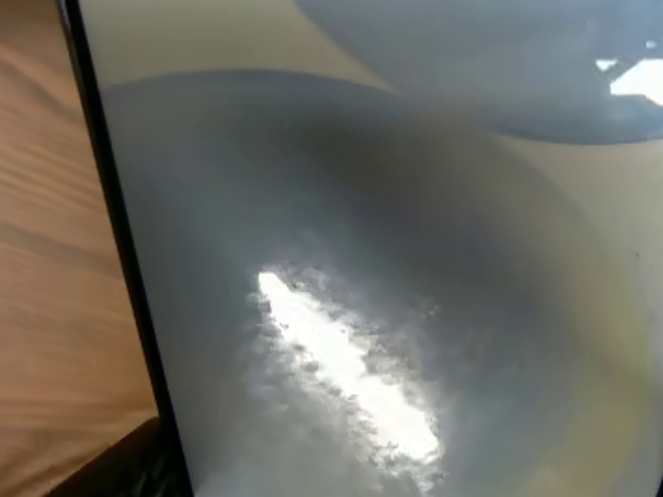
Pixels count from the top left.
Operator: Quick check: how far is point [414, 188] from point [133, 177]?
A: 3.1 centimetres
B: 6.4 centimetres
Robot: A
Operator: Is point [133, 177] more than 10 centimetres from where the picture was taken?
A: No
B: Yes
Robot: A
Operator: Please report the distance between the lens and point [175, 151].
A: 14.0 centimetres
B: 6.8 centimetres
Robot: B
Operator: Estimate the distance from the camera to point [94, 179].
A: 55.6 centimetres
B: 26.9 centimetres
Robot: B
Operator: Distance of point [187, 107] from the lens?
A: 6.5 centimetres
B: 12.9 centimetres
C: 25.4 centimetres
D: 3.3 centimetres
Robot: A
